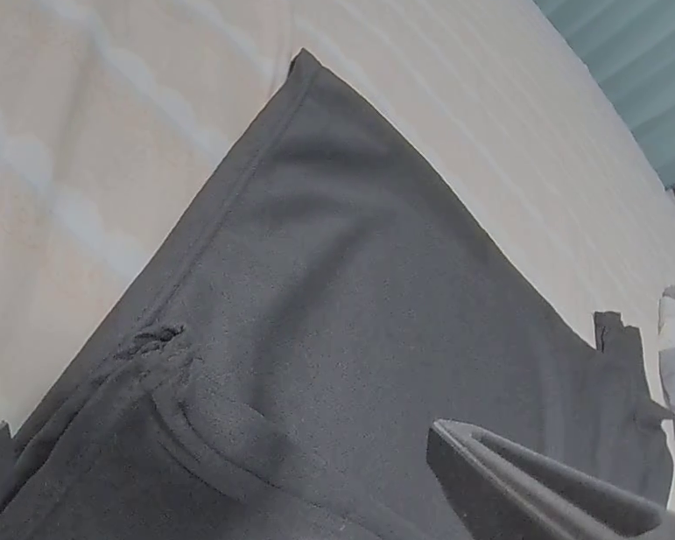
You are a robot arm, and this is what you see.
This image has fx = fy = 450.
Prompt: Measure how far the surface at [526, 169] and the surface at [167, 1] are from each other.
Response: Close to 387mm.

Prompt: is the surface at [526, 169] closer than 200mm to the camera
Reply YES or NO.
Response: NO.

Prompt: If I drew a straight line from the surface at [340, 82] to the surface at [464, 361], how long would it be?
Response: About 183mm, straight-line.

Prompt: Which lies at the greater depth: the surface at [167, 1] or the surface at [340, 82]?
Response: The surface at [340, 82].

